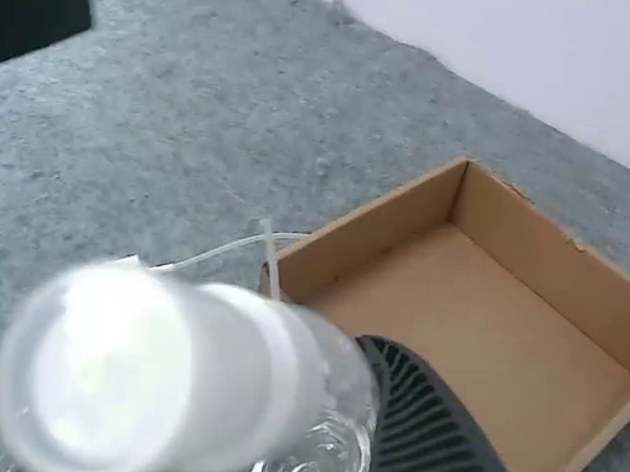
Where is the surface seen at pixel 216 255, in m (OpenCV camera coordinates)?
(-0.060, 0.012, 0.337)

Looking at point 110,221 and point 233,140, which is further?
point 233,140

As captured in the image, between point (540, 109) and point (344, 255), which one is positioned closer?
point (344, 255)

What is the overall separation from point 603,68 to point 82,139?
387 mm

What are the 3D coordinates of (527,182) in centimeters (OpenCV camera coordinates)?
(15.8, -4.0, 41.9)

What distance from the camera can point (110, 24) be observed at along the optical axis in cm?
49.4

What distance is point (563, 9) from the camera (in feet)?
1.386

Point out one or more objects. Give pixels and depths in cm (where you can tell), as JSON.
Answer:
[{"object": "cardboard box", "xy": [381, 239], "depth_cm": 34.1}, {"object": "clear bottle", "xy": [158, 380]}]

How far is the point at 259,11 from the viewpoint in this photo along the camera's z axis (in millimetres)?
539

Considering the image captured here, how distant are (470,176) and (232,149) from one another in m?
0.167

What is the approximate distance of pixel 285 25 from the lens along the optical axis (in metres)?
0.529

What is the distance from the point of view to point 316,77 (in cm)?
47.6

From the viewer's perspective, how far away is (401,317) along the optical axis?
32.4cm

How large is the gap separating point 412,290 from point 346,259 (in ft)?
0.148

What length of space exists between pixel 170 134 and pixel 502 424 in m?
0.287

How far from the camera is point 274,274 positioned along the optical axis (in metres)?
0.284

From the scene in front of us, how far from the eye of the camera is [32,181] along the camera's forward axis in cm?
35.9

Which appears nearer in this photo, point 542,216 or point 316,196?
point 542,216
